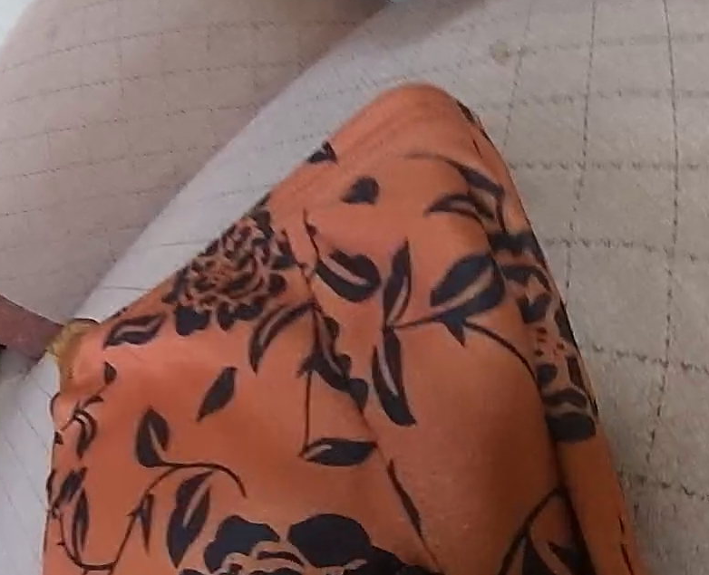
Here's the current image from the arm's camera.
(1) Which of pixel x=399, y=432 and pixel x=38, y=214 is at the front, depth-wise?
Solution: Pixel x=399, y=432 is closer to the camera.
(2) If I'm looking through this camera, how far away is pixel x=587, y=405?
Solution: 11.5 centimetres from the camera.
(3) I need the depth offset of pixel x=220, y=161 relative to pixel x=325, y=530, please.
Solution: About 26.3 centimetres further away.
(4) Which lies at a shorter distance from the camera: pixel x=639, y=193 or pixel x=370, y=7?
Solution: Pixel x=639, y=193 is closer.
(5) Give me the direct distance from pixel x=639, y=193 to pixel x=38, y=214.
Solution: Straight line: 45.6 centimetres.
(6) In three-dimensional space, how far apart are pixel x=325, y=530 and pixel x=220, y=161?
Solution: About 31.6 centimetres apart.
(7) Measure pixel x=587, y=405 to pixel x=370, y=7, straight line.
Solution: About 35.3 centimetres apart.
